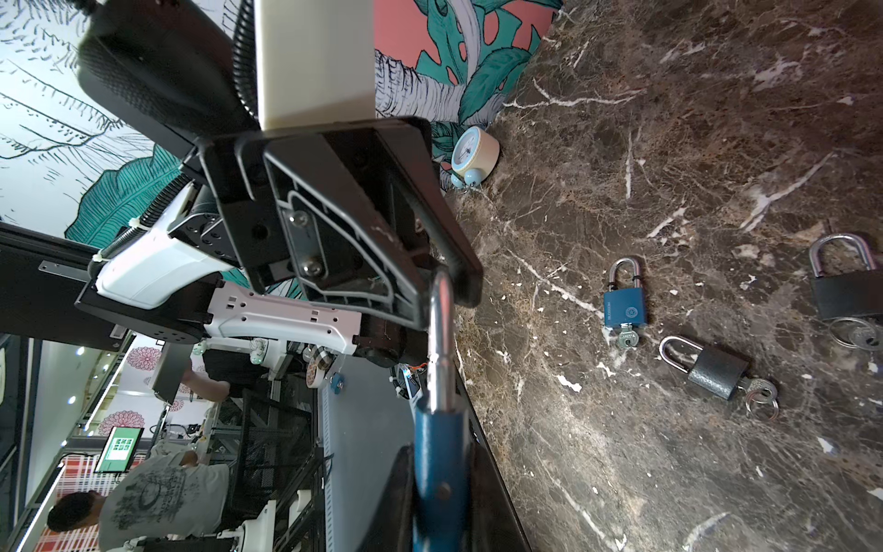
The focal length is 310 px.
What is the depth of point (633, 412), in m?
0.292
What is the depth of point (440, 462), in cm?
7.2
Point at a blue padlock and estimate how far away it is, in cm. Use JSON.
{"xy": [623, 301], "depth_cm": 31.3}
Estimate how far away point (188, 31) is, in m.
0.146
